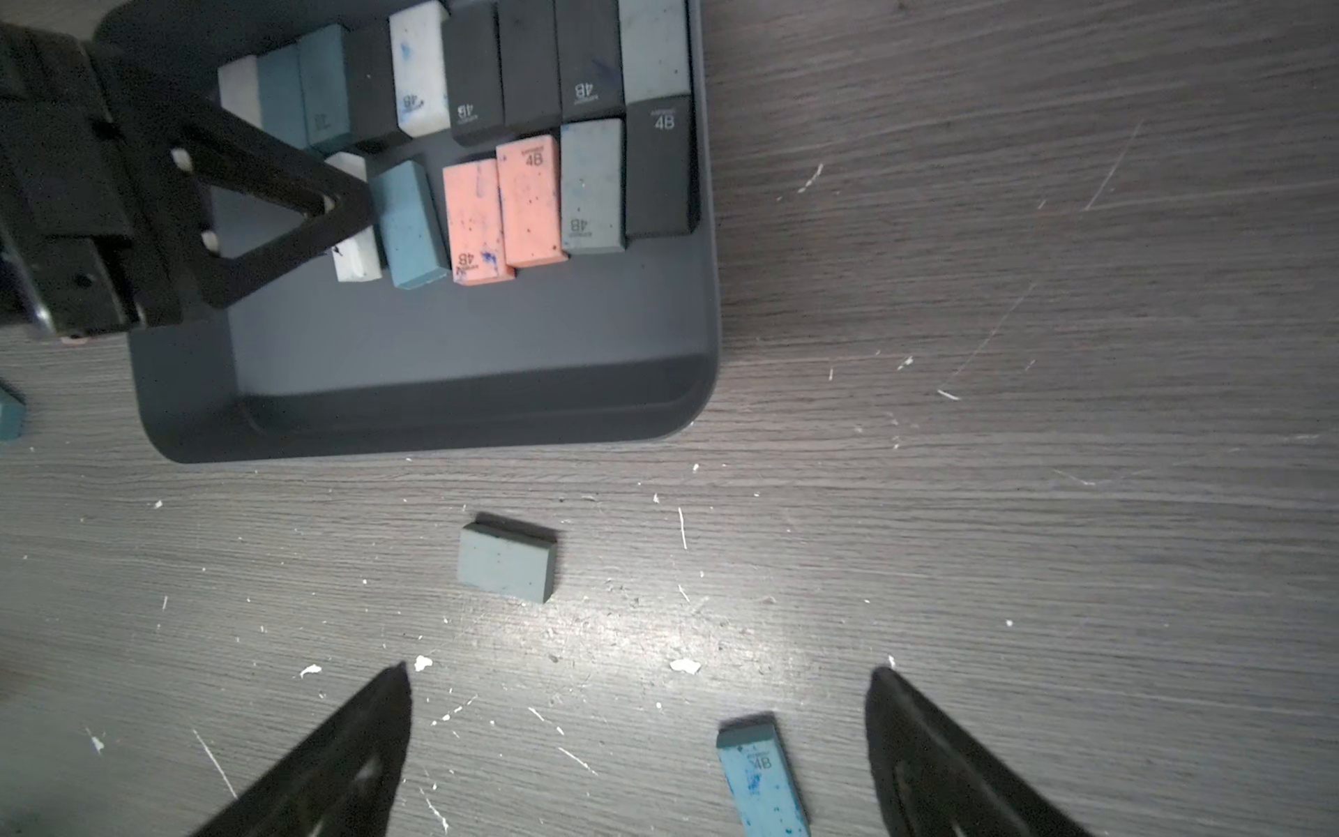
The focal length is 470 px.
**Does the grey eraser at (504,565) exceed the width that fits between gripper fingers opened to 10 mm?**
yes

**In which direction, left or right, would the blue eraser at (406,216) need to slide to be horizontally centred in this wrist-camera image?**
right

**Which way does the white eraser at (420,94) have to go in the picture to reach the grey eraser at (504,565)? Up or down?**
down

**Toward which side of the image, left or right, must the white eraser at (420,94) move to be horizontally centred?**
right

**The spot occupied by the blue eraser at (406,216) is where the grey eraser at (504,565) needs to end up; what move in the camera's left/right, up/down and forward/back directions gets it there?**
40 mm left, 144 mm up and 9 mm back

